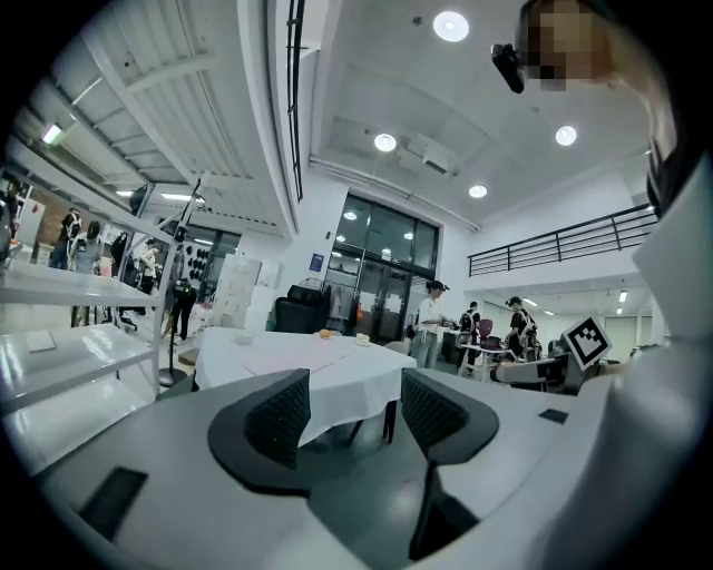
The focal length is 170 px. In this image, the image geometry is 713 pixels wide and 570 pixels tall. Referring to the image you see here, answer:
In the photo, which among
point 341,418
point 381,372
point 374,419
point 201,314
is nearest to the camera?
point 341,418

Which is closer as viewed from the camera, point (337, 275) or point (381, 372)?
point (381, 372)

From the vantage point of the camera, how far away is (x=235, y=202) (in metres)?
3.02

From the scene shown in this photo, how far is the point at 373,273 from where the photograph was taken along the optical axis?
16.753ft

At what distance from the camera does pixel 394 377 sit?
33.07 inches

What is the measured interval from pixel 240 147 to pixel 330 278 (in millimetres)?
3591

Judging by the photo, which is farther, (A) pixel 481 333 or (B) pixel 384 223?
(B) pixel 384 223

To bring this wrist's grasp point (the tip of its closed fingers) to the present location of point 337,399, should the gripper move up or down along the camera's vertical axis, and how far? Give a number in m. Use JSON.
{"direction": "down", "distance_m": 0.358}

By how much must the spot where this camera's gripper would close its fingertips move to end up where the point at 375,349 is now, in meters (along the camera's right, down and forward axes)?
(0.142, 0.426, 1.110)

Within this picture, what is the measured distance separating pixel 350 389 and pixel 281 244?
14.292ft

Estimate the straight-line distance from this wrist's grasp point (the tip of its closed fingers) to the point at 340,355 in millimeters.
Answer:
845

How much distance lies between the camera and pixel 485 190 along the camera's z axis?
384.8 centimetres

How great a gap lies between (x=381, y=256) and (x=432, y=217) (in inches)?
96.42

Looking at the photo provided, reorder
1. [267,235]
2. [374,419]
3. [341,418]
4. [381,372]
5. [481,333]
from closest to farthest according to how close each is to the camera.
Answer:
[341,418] → [381,372] → [374,419] → [481,333] → [267,235]

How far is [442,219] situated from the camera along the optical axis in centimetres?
551.9

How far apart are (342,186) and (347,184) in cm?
16.6

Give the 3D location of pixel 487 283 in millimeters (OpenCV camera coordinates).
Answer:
(4272, -79, 4670)

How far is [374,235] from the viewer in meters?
5.21

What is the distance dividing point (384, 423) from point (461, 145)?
6.29 meters

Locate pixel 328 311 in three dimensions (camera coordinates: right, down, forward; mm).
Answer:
(-289, 263, 1707)

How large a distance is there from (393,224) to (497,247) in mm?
3651

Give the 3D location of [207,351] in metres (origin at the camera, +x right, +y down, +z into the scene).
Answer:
(-0.544, 0.241, 0.475)

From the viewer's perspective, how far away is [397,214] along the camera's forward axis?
553.4cm

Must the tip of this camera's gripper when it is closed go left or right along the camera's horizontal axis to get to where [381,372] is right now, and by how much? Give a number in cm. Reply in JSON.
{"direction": "right", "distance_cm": 11.5}

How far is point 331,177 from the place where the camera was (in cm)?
471.6

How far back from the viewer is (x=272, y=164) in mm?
1708
